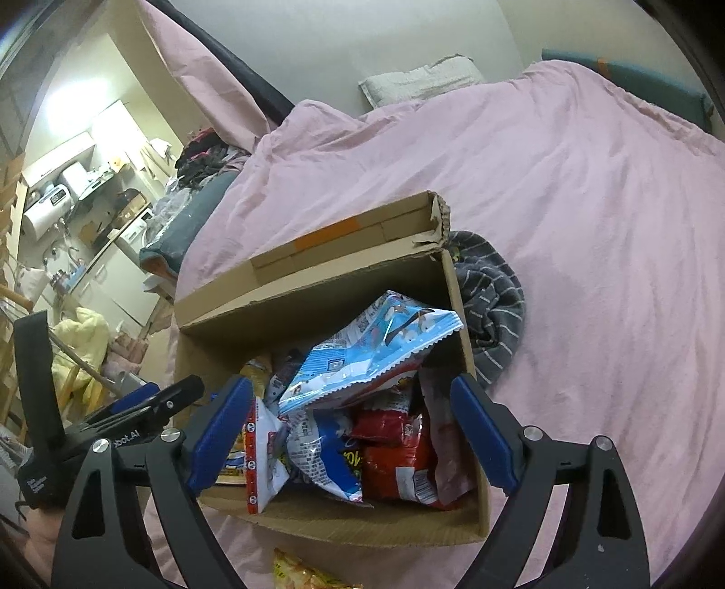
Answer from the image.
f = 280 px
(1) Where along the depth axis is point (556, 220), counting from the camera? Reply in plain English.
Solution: Measured from the camera, point (556, 220) is 28.7cm away.
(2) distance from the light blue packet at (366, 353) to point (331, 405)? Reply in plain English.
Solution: A straight line from the light blue packet at (366, 353) to point (331, 405) would be 4.3cm long.
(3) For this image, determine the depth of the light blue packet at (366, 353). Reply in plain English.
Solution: In this image, the depth of the light blue packet at (366, 353) is roughly 16.6cm.
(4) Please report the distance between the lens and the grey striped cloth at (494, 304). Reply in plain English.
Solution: The grey striped cloth at (494, 304) appears at a camera distance of 23.9cm.
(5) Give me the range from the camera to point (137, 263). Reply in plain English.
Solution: Point (137, 263) has a depth from the camera of 208.2cm.
